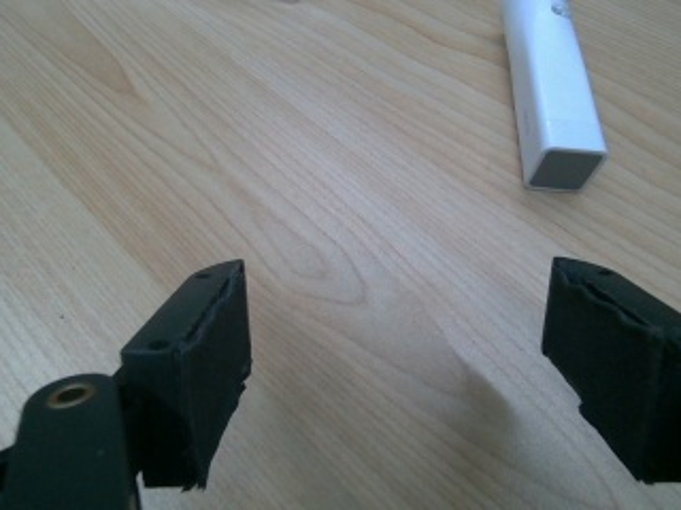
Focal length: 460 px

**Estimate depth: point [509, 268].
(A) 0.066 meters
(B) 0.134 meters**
B

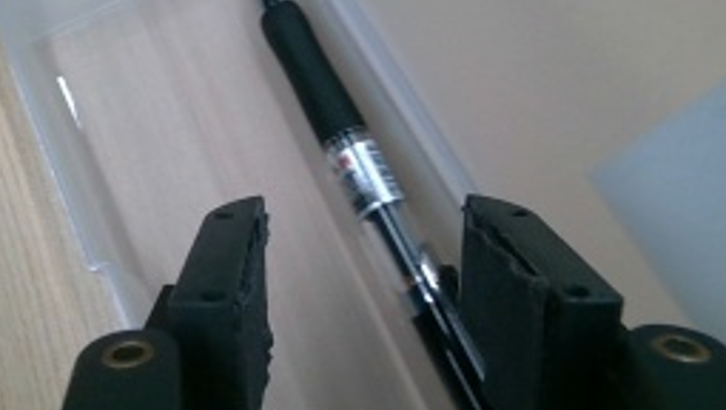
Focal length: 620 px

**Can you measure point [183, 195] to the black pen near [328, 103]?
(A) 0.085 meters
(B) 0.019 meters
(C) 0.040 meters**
C

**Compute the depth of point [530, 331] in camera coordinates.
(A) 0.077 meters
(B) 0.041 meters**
A

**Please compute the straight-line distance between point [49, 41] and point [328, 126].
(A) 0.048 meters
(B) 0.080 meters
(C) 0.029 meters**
B

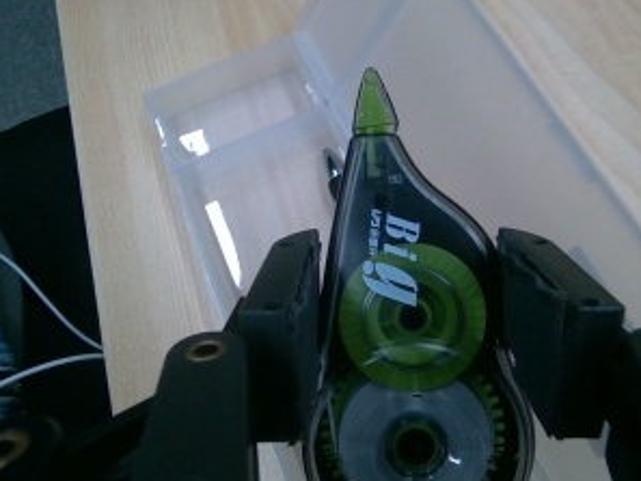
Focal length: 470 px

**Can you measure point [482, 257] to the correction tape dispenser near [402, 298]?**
0.018 meters

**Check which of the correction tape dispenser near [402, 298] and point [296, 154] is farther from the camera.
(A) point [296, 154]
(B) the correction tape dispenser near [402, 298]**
A

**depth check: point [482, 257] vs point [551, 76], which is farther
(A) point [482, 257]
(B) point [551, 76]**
B

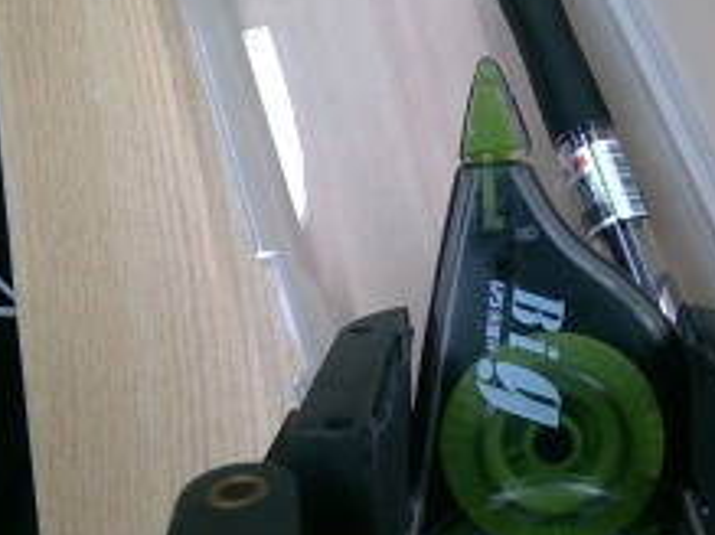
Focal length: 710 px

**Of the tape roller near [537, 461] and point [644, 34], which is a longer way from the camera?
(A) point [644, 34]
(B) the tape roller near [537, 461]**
A

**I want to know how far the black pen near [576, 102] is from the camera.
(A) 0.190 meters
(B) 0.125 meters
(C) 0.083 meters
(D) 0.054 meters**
B

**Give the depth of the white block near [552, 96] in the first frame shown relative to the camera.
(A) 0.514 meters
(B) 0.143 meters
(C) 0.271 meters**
B

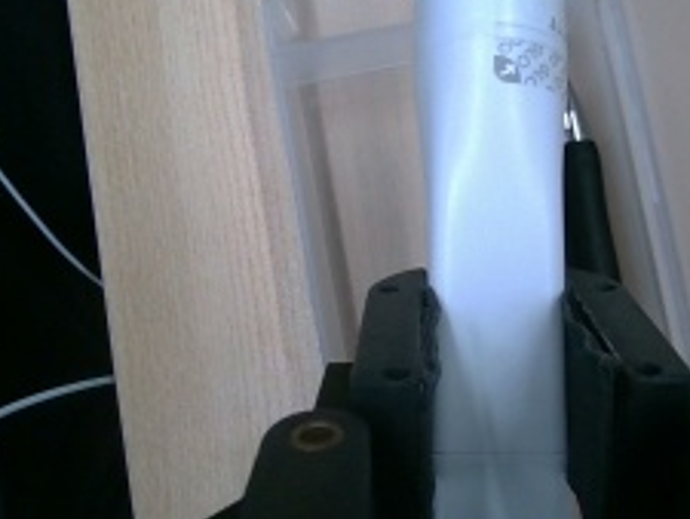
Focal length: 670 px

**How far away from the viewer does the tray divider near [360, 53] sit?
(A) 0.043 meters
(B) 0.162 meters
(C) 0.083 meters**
B

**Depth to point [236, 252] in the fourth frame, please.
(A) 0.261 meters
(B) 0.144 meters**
B

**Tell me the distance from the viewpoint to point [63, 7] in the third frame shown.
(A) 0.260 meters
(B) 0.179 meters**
A

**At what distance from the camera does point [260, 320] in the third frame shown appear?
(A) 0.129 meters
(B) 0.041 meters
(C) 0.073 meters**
C

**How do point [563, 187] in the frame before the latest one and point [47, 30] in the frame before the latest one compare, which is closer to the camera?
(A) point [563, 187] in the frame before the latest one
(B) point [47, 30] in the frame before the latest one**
A

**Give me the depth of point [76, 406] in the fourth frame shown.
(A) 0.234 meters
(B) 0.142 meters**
B

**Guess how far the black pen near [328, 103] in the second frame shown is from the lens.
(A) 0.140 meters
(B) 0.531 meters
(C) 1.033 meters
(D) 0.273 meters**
A

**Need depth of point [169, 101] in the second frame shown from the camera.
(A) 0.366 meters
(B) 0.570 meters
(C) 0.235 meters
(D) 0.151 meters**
D

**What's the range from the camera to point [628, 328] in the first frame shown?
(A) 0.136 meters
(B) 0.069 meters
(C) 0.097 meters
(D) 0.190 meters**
B

